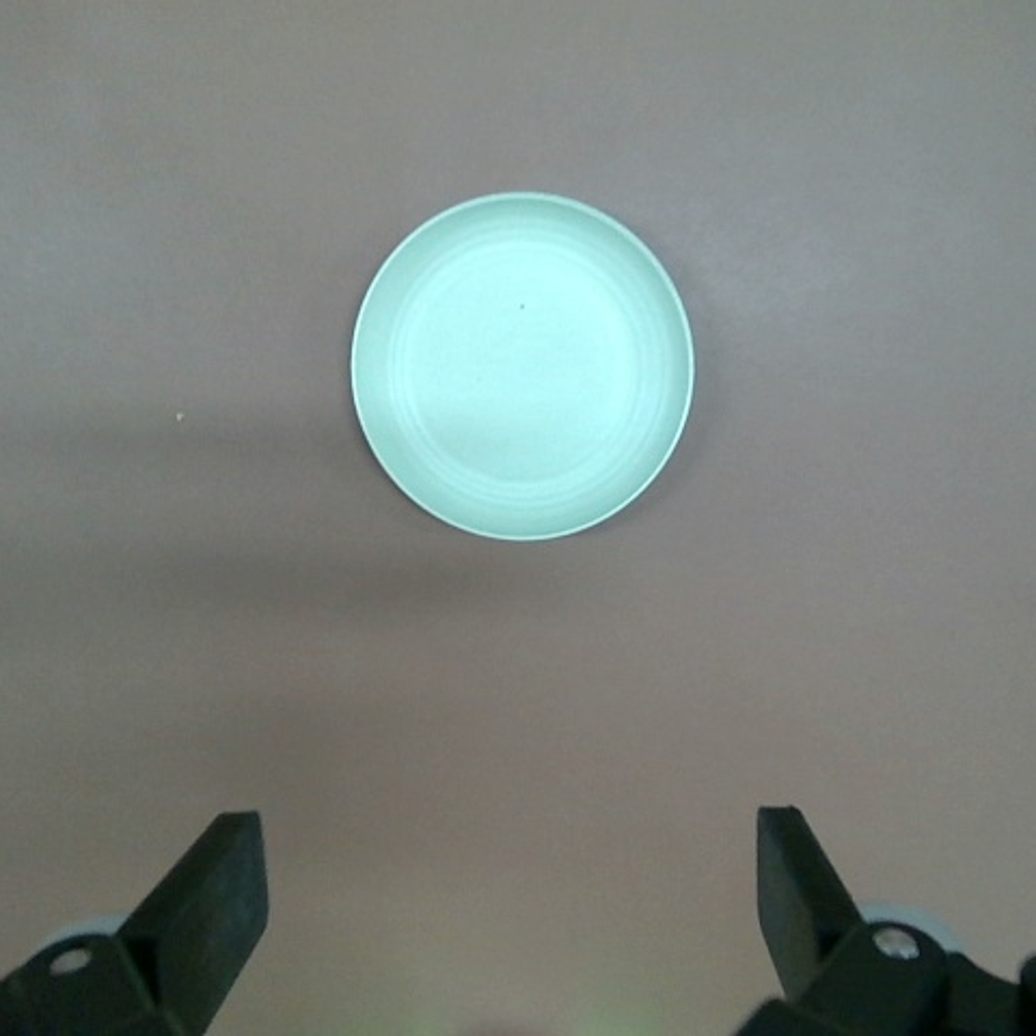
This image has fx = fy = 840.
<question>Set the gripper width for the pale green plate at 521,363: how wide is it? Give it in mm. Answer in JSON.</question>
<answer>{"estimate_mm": 229}</answer>
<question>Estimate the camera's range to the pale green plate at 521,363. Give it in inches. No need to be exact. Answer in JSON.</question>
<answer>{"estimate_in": 22}</answer>
